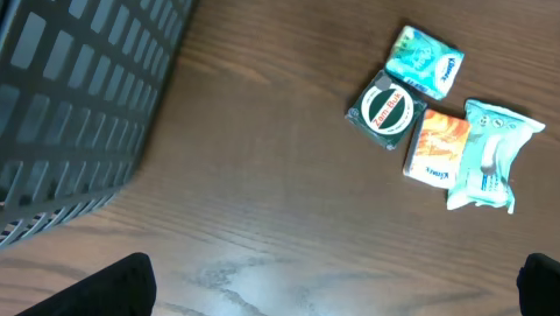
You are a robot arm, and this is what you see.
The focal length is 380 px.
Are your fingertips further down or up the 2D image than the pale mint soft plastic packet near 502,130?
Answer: The fingertips are further down in the 2D image.
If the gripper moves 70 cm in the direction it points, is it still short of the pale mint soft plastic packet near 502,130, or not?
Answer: No
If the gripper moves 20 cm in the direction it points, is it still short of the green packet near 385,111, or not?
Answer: Yes
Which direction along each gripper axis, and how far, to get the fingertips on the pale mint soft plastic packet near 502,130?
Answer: Go 17.9 cm to the right, 9.2 cm down and 29.5 cm forward.
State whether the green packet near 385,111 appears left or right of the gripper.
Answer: I'm going with right.
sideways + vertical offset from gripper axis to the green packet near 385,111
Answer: Aligning the claw with the green packet near 385,111 in gripper coordinates takes 5.6 cm to the right and 7.5 cm down.
